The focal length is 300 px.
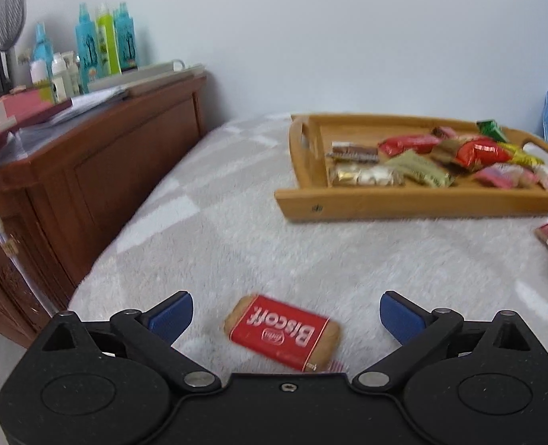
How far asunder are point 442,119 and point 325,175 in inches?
10.71

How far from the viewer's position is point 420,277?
0.175m

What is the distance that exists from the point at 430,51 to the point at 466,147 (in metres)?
0.453

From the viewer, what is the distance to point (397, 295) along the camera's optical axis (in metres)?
0.127

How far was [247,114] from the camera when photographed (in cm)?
67.6

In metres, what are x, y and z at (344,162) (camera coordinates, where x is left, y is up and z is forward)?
(-0.070, 0.060, 0.286)

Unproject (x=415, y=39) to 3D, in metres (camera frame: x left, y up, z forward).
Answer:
(-0.313, 0.415, 0.522)

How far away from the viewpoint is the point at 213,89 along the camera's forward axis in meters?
0.649

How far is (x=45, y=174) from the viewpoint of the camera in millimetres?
211

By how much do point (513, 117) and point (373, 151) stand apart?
631 millimetres

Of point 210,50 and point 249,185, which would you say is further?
point 210,50

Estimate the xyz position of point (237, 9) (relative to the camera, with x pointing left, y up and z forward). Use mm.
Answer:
(87, 474, 536)

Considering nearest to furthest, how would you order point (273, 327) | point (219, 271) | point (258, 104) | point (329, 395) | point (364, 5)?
1. point (329, 395)
2. point (273, 327)
3. point (219, 271)
4. point (364, 5)
5. point (258, 104)

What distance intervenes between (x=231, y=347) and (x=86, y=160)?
0.251m

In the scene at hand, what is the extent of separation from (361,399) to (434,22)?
740mm

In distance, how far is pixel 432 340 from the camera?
0.073 m

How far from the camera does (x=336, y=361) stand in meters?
0.141

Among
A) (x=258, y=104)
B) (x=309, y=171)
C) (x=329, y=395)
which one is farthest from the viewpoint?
(x=258, y=104)

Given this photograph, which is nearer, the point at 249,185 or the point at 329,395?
the point at 329,395

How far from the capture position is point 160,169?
43.6cm

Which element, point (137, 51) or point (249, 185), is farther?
point (137, 51)

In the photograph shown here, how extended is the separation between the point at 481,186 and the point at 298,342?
23.6 cm

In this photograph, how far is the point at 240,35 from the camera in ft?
1.877
